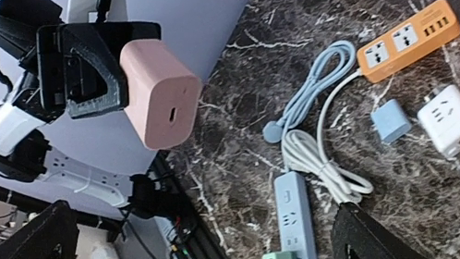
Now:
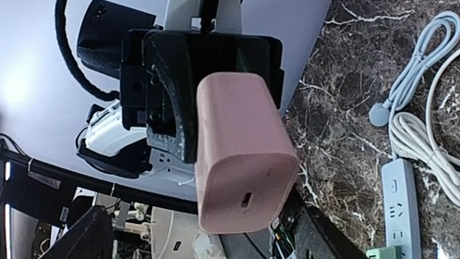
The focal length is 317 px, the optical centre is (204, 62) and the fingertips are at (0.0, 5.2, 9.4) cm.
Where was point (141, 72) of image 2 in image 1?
[58, 59]
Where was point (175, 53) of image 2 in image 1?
[89, 36]
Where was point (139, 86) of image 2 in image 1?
[56, 71]
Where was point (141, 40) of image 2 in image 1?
[54, 33]
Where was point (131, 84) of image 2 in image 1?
[49, 70]
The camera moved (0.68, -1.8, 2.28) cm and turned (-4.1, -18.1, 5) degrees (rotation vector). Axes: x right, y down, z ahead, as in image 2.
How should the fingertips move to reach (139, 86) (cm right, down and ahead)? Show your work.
Match in image 1: (56, 71)
Lens distortion: significant, but it mostly cancels in the depth
Without the rotation = (56, 71) rotated by (4.1, 18.1, -5) degrees = (166, 56)
Parallax in y = 56 − 86 = -30 px
Pixels from centre = 56 − 62 = -6 px
Depth = (focal length × move down − pixels from centre × move ahead) ÷ parallax = (317 × (-1.8) − (-6) × 2.28) ÷ (-30) = (-570.6 − (-13.68)) ÷ (-30) = -556.92 ÷ (-30) = 18.6 cm
Right of the camera = (x − centre x) × depth ÷ focal length = (139 − 204) × 18.6 ÷ 317 = -3.8 cm
Down from the camera = (y − centre y) × depth ÷ focal length = (86 − 62) × 18.6 ÷ 317 = 1.4 cm
From the fingertips = (right, down, depth) − fingertips = (-3.8, 1.4, 18.6) − (0.0, 5.2, 9.4) = (-3.8, -3.8, 9.2) cm
Is that point where the fingertips would close? no
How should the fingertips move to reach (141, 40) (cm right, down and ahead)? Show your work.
Match in image 1: (54, 33)
Lens distortion: too large to triangulate
Estimated depth ≈ 19.3 cm
Right of the camera = (x − centre x) × depth ÷ focal length = (141 − 204) × 19.3 ÷ 317 = -3.8 cm
Down from the camera = (y − centre y) × depth ÷ focal length = (40 − 62) × 19.3 ÷ 317 = -1.3 cm
From the fingertips = (right, down, depth) − fingertips = (-3.8, -1.3, 19.3) − (0.0, 5.2, 9.4) = (-3.8, -6.5, 9.9) cm
Is that point where the fingertips would close? no
